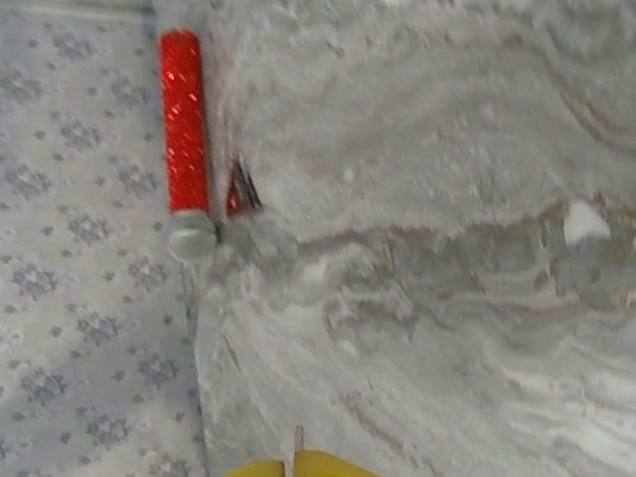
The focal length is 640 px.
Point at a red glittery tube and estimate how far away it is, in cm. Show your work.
Pixel: (178, 44)
Edge pixels: (178, 29), (189, 210)
Size in the image = √((189 − 178)² + (210 − 29)²) = 181 px
True size ≈ 18.4 cm
Distance = focal length × true size / size in the image = 640 × 18.4 / 181 = 65.1 cm
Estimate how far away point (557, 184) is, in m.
0.275
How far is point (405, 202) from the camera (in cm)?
36.9
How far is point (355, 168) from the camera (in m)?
0.414
